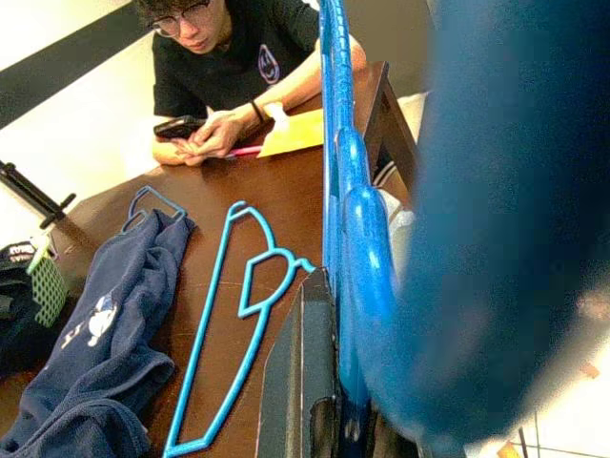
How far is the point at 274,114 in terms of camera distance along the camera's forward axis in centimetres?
66.6

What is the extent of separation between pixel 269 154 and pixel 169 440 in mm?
420

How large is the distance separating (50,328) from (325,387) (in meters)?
0.65

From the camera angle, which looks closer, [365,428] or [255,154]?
[365,428]

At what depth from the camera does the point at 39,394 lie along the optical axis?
33.5 cm

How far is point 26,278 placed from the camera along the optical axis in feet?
1.77

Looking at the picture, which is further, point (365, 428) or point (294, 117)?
point (294, 117)

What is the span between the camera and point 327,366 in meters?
0.07

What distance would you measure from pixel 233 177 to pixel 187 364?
363mm

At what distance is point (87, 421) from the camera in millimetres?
269

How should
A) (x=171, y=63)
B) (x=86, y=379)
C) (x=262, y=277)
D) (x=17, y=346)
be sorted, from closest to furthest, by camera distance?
(x=86, y=379), (x=262, y=277), (x=17, y=346), (x=171, y=63)

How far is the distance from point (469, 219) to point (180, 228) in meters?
0.55

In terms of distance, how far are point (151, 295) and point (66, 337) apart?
4.59 inches

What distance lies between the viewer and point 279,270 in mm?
378

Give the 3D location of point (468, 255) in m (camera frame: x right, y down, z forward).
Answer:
(0.019, 0.004, 0.047)

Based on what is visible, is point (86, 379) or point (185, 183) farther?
point (185, 183)

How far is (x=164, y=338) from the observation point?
0.40 meters

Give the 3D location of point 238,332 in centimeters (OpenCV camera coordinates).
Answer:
(-6.1, 10.1, 34.1)

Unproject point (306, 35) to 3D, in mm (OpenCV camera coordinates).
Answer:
(-3, -365, 775)

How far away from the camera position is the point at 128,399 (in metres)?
0.32

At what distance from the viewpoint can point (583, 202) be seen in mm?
45

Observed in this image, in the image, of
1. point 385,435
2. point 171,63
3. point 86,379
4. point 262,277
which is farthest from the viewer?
point 171,63

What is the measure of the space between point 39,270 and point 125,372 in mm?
361
